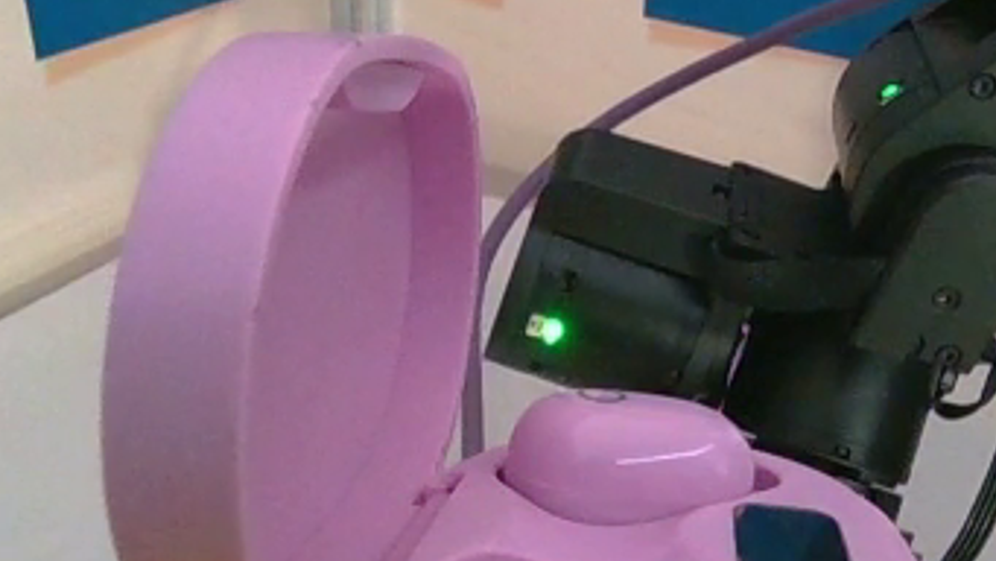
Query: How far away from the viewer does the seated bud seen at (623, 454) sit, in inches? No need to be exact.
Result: Approx. 3 inches.
